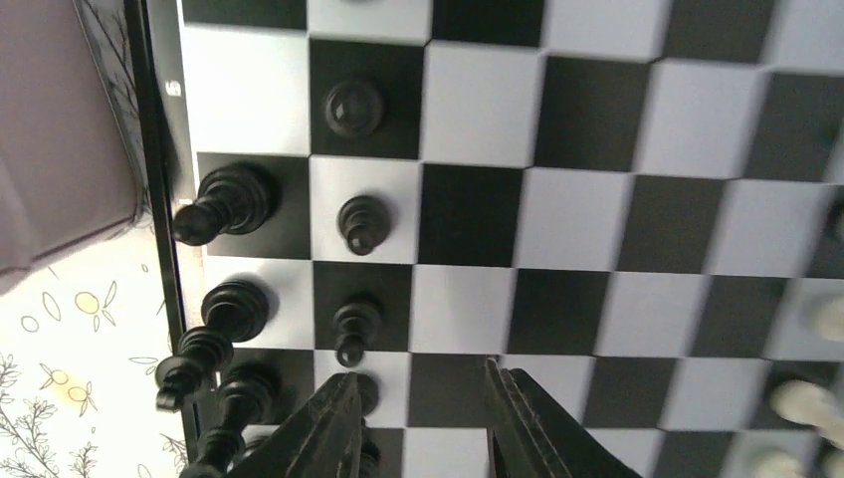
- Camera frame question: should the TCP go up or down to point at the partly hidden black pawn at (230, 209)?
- Up.
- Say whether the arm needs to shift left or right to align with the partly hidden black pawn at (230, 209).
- Left.
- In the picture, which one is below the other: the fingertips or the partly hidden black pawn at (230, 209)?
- The fingertips.
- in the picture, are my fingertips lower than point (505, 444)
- No.
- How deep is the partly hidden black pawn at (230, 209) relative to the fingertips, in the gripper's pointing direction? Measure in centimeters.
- 2.7 centimetres.
